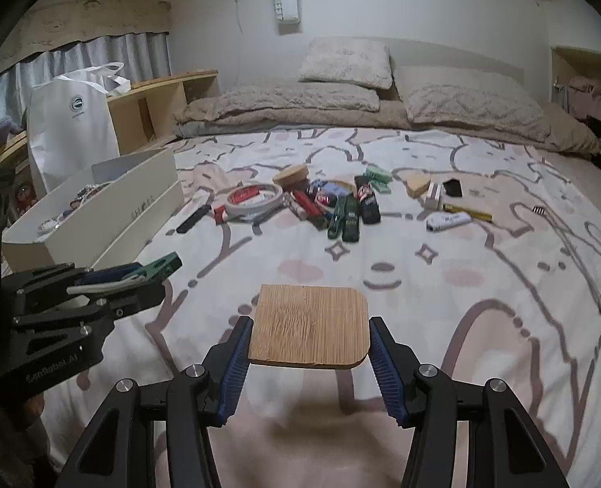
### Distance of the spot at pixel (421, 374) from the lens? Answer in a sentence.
The z-distance from the camera to the spot at pixel (421, 374) is 2.7 inches.

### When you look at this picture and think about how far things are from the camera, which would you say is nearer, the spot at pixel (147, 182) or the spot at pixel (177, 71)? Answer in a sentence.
Of the spot at pixel (147, 182) and the spot at pixel (177, 71), the camera is closer to the spot at pixel (147, 182).

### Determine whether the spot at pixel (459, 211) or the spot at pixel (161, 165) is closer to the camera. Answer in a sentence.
Between the spot at pixel (161, 165) and the spot at pixel (459, 211), the nearer to the camera turns out to be the spot at pixel (459, 211).

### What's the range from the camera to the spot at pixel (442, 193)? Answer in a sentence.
The range from the camera to the spot at pixel (442, 193) is 14.7 inches.

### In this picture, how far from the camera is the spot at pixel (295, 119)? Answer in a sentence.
Measured from the camera, the spot at pixel (295, 119) is 33.1 inches away.

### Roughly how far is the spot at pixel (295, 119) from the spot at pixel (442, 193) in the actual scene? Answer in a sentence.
The vector from the spot at pixel (295, 119) to the spot at pixel (442, 193) has a length of 25.5 inches.

